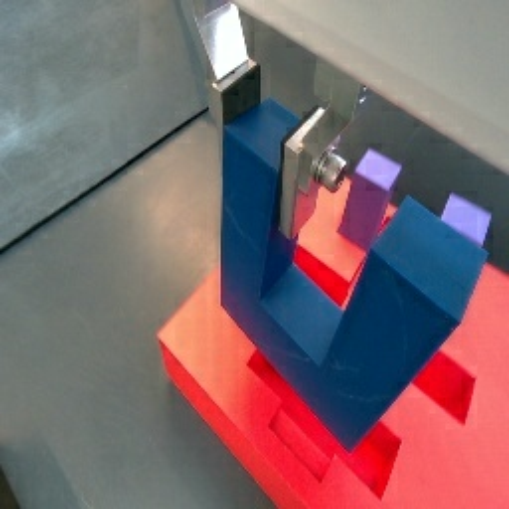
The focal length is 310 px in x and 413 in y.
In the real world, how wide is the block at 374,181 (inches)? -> 1.2 inches
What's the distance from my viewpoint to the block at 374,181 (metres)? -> 0.249 metres
